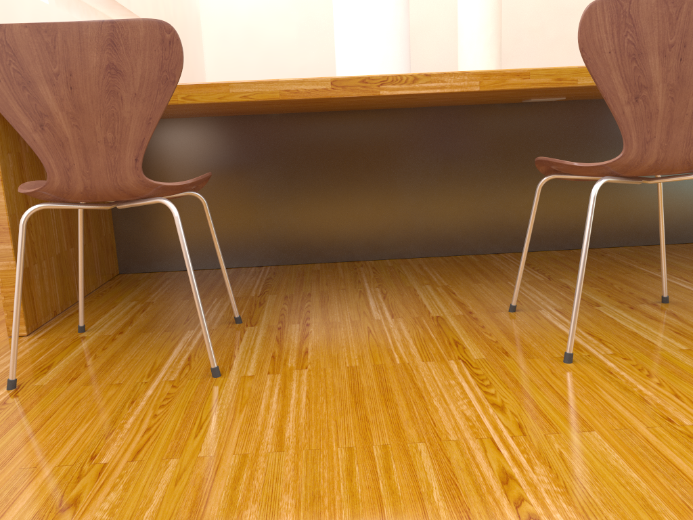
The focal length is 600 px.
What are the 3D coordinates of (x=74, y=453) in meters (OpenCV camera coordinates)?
(-0.42, 0.30, 0.93)

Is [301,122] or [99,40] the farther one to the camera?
[301,122]

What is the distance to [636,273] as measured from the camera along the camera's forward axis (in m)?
1.90

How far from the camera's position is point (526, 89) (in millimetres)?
1476

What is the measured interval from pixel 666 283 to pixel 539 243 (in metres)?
0.76

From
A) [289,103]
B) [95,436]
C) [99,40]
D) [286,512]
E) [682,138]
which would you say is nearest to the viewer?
[286,512]

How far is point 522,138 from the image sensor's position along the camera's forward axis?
2.22 m

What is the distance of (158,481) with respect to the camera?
33.3 inches

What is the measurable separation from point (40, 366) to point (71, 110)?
58 centimetres

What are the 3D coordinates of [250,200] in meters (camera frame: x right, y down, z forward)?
(-0.36, -0.22, 2.22)

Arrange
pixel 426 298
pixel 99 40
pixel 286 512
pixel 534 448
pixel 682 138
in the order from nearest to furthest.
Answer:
1. pixel 286 512
2. pixel 534 448
3. pixel 99 40
4. pixel 682 138
5. pixel 426 298

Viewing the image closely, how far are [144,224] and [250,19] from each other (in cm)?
583

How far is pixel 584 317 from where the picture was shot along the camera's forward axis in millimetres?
1481

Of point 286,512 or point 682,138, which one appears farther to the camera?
point 682,138

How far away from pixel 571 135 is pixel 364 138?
769mm

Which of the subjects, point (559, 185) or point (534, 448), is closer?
point (534, 448)

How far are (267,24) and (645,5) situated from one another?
6.88 m

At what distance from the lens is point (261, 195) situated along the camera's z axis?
7.27 ft

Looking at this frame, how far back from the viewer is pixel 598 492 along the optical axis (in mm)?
773

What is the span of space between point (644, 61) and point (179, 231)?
0.93 metres

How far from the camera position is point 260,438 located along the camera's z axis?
96 cm

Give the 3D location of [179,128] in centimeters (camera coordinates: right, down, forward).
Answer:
(-60, -47, 216)

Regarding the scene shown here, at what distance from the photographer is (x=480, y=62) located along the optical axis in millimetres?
5851
